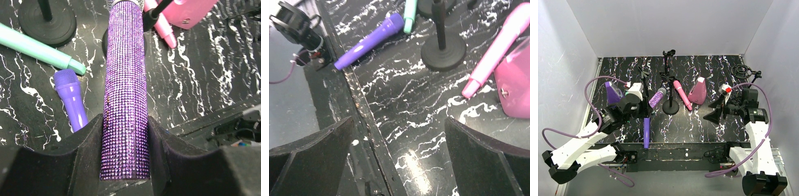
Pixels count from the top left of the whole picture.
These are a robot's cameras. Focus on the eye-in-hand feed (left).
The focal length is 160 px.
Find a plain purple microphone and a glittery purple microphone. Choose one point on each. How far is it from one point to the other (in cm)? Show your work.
Plain purple microphone: pixel (73, 98), depth ≈ 30.9 cm
Glittery purple microphone: pixel (125, 93), depth ≈ 12.6 cm
Difference in the image plane ≈ 10.3 cm
Depth difference = 30.9 - 12.6 = 18.3 cm
Total distance = sqrt(difference in the image plane^2 + depth difference^2) = sqrt(10.3^2 + 18.3^2) = 21.0 cm
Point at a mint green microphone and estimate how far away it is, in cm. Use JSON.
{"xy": [38, 48], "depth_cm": 29.9}
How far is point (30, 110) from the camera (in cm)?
31.9
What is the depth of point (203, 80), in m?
0.462
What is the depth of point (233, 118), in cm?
50.1
